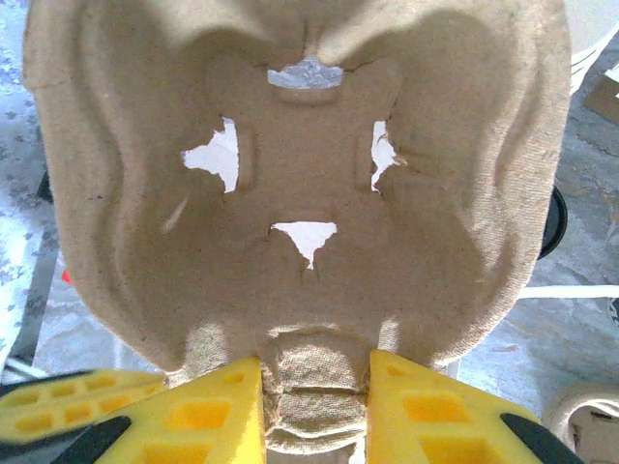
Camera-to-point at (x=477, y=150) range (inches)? 3.3 in
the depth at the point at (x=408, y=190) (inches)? 4.0 in
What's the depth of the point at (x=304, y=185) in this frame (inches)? 4.4 in
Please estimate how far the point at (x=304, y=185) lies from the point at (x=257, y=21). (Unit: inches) 1.7 in
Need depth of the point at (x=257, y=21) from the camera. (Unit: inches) 3.4 in
